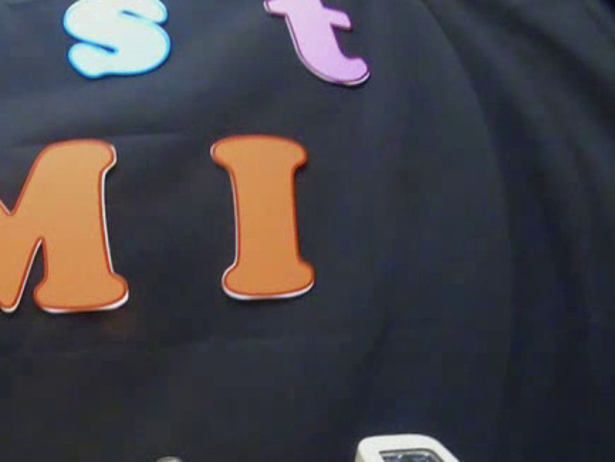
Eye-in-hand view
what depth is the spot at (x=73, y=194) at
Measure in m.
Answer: 0.63
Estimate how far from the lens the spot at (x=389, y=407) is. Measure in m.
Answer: 0.79
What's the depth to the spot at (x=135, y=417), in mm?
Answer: 628
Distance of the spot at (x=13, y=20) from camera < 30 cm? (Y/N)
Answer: N.
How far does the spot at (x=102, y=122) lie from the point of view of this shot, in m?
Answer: 0.67
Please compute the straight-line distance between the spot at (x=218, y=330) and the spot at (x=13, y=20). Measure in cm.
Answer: 73
